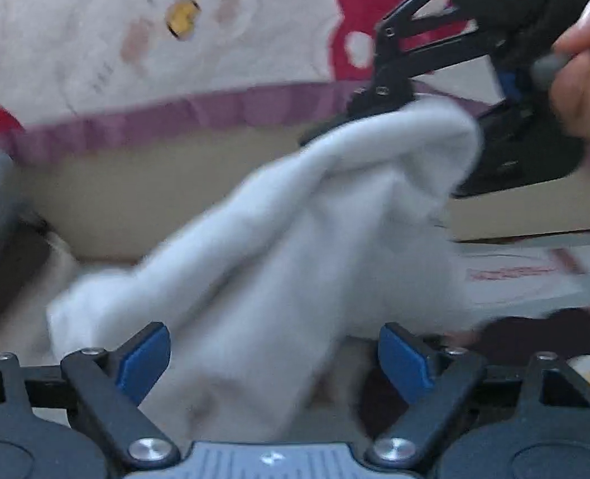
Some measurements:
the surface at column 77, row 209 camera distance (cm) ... 48.6
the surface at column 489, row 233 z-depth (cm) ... 55.2
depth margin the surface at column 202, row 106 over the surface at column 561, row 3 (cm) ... 28.3
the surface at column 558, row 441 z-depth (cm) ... 5.8
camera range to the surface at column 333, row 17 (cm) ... 39.1
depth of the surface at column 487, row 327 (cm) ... 44.0
